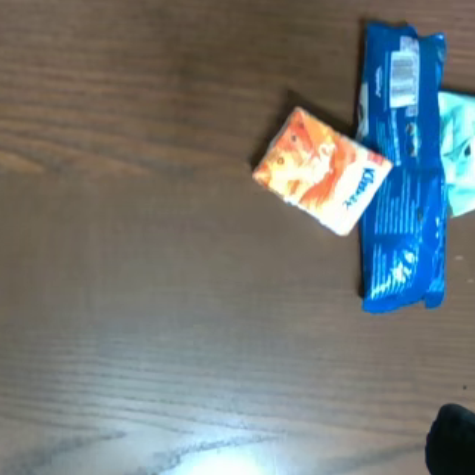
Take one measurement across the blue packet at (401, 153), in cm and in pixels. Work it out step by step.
Physical span ≈ 18.1 cm
Opposite edges: (401, 27), (401, 306)
Span in pixels = 306 − 27 = 279 px
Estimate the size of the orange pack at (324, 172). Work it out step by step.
Physical span ≈ 7.2 cm
Opposite edges: (273, 140), (369, 201)
Span in pixels = √((369 − 273)² + (201 − 140)²) = 114 px
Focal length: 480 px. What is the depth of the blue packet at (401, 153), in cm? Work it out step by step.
Distance = focal length × physical span / span in pixels = 480 × 18.1 / 279 = 31.1 cm
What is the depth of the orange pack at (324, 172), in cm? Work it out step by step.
Distance = focal length × physical span / span in pixels = 480 × 7.2 / 114 = 30.3 cm
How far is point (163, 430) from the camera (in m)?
0.335
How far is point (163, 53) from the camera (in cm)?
32.9
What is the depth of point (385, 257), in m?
0.304
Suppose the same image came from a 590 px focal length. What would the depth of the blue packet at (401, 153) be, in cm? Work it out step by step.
Distance = focal length × physical span / span in pixels = 590 × 18.1 / 279 = 38.3 cm
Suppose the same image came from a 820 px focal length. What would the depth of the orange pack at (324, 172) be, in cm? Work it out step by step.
Distance = focal length × physical span / span in pixels = 820 × 7.2 / 114 = 51.8 cm
